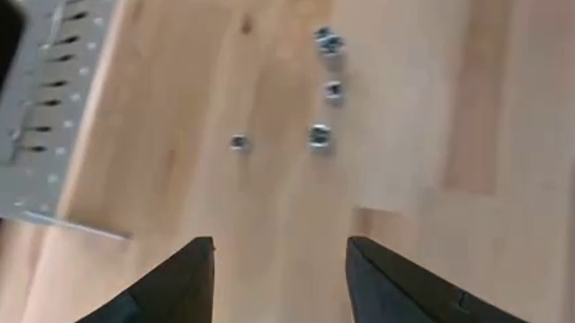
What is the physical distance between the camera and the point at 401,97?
33.2 centimetres

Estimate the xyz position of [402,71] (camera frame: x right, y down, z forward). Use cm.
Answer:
(8.5, -6.7, 33.7)

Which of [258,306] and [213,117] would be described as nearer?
[258,306]

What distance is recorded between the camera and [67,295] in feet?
1.141

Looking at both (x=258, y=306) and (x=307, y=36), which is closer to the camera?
(x=258, y=306)

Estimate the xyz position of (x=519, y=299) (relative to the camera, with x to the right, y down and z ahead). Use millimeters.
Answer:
(144, 87, 281)

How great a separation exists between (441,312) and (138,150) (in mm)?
340

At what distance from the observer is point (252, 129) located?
0.352 m

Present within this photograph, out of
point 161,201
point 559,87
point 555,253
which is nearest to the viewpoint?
point 555,253

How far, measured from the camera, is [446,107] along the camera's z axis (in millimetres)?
323

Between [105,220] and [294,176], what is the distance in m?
0.169

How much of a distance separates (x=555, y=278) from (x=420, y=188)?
3.79 inches

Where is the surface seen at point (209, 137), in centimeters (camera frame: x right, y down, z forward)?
(-6.5, -2.0, 35.8)

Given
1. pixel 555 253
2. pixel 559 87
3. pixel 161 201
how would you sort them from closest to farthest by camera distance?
1. pixel 555 253
2. pixel 559 87
3. pixel 161 201

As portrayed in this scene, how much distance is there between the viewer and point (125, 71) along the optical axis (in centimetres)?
39.6

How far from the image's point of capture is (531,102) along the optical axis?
1.022ft

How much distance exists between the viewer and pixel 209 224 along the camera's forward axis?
0.337m

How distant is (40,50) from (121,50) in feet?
0.275

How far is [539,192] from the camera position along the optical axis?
0.969ft

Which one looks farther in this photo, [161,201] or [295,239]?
[161,201]

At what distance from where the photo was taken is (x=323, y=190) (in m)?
0.325

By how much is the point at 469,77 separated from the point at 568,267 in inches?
5.53

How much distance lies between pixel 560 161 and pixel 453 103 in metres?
0.076
